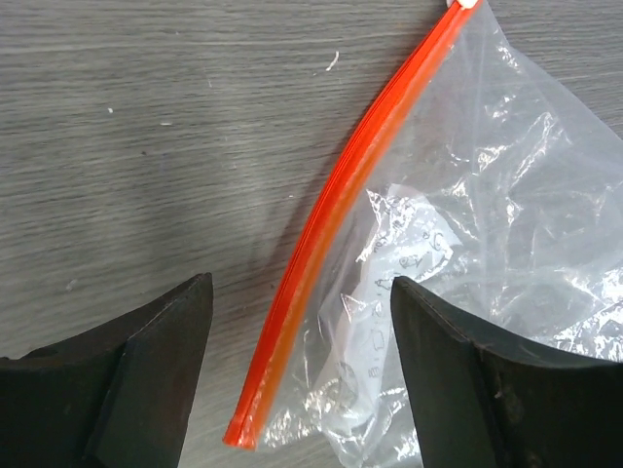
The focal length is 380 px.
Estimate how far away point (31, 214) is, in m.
0.14
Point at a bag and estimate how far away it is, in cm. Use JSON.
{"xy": [472, 185], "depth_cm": 23.2}
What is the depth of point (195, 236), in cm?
16.9
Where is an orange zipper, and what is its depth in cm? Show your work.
Pixel: (373, 136)
Opposite edges: (226, 443), (437, 23)
Apparent size = sqrt((437 - 226)^2 + (443 - 23)^2) = 470 px
Physical size: about 23.1 cm
Depth = focal length * physical size / apparent size = 380 * 23.1 / 470 = 18.7 cm
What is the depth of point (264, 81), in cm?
17.8
